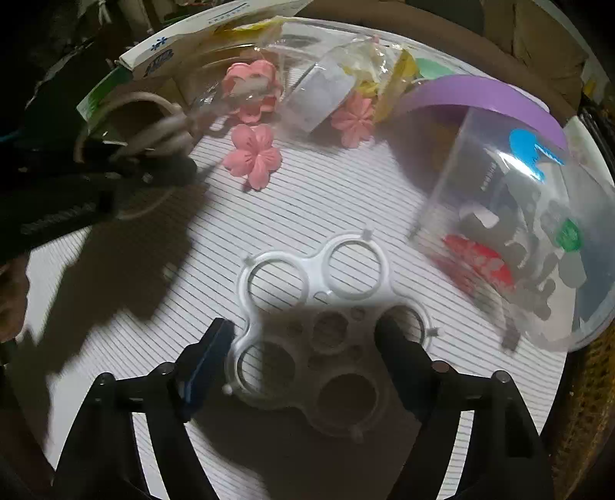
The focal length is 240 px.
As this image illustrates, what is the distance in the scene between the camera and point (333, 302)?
0.126 meters

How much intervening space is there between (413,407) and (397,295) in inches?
2.73

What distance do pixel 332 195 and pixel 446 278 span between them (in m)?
0.090

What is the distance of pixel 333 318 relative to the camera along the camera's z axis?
0.403ft

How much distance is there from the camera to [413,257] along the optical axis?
0.132 meters

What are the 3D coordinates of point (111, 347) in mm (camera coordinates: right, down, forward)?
(-131, 64, 115)

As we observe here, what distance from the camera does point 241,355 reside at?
117mm

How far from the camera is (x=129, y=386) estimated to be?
0.062 m

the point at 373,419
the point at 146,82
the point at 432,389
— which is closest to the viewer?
the point at 432,389

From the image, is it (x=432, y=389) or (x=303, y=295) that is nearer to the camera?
(x=432, y=389)

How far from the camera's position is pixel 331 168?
0.517 ft

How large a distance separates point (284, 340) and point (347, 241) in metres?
0.067

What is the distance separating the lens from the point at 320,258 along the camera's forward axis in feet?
0.439

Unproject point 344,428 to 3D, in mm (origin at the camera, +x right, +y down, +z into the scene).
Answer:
(23, 93, 101)

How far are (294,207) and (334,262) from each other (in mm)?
43

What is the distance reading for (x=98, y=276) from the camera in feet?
0.440

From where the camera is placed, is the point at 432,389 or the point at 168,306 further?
the point at 168,306
